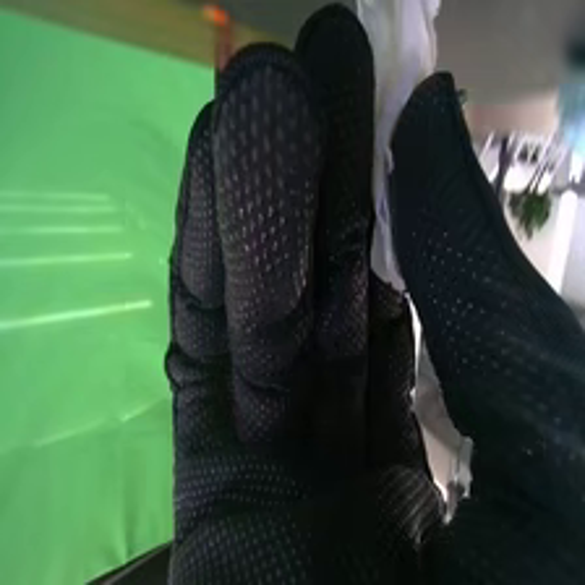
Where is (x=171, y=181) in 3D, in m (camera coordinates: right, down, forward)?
(-0.463, -0.228, 1.094)

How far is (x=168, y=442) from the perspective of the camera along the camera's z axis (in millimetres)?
1262

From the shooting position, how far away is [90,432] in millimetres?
1060

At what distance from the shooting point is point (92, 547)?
1144 mm

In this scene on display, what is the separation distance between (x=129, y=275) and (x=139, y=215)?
0.418 feet

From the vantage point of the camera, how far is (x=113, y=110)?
3.129 ft

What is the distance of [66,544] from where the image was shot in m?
1.08

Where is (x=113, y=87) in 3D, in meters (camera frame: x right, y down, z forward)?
(-0.588, -0.370, 0.946)

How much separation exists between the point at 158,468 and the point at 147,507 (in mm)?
107

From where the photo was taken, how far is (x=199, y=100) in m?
1.12

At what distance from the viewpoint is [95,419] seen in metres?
1.06

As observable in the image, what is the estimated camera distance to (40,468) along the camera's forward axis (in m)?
0.98

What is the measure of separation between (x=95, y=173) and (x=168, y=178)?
0.23 m

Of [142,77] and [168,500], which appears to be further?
[168,500]

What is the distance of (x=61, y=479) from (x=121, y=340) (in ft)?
1.09

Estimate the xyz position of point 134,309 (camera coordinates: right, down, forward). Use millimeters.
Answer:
(-594, 39, 1083)

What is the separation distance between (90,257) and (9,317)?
22.3 cm

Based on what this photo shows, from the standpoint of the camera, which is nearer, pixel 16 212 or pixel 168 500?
pixel 16 212

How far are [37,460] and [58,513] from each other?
0.483ft

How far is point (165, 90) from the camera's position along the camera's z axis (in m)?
1.04

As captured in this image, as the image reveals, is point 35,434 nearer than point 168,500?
Yes
